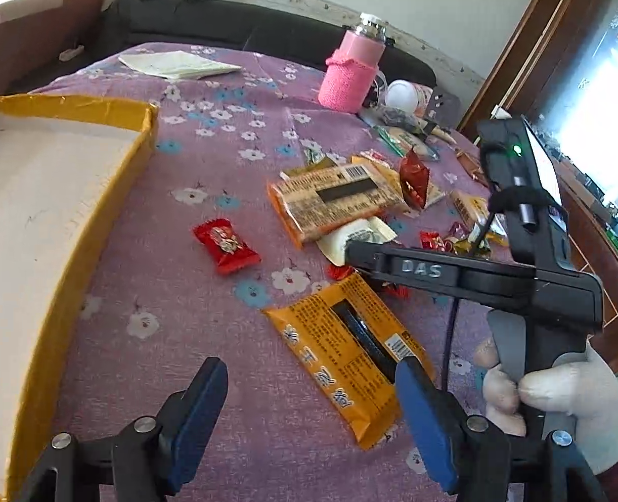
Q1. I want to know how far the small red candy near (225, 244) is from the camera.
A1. 19.6 centimetres

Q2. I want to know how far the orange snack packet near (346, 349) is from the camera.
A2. 17.4 centimetres

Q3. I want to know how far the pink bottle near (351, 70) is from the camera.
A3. 44.0 centimetres

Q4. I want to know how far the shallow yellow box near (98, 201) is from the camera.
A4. 14.7 centimetres

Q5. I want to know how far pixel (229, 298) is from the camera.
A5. 18.7 centimetres

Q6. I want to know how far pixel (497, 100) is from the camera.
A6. 136.3 centimetres

